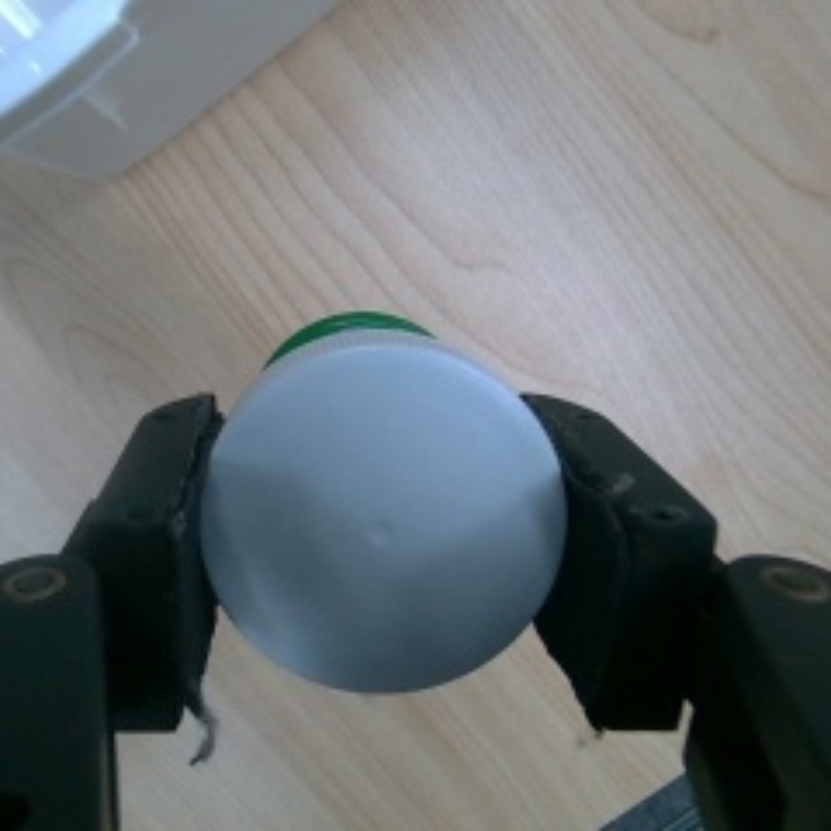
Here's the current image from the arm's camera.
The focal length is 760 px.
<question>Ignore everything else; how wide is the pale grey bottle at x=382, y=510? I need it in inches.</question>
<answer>It's about 1.5 inches across.</answer>
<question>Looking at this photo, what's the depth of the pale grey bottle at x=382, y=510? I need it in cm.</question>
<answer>Depth: 8.0 centimeters.</answer>
